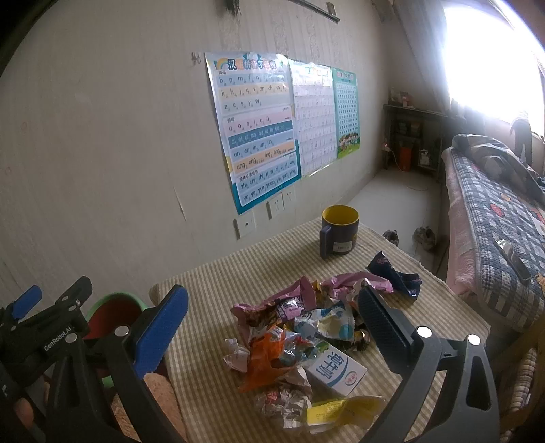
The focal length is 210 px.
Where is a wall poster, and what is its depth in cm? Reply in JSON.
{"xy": [250, 83], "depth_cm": 60.2}
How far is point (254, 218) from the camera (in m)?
0.849
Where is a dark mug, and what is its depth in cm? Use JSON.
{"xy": [345, 217], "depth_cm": 47.1}
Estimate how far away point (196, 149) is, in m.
0.561
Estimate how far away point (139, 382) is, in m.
0.040
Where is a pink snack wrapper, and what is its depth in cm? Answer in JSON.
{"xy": [301, 291], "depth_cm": 34.0}
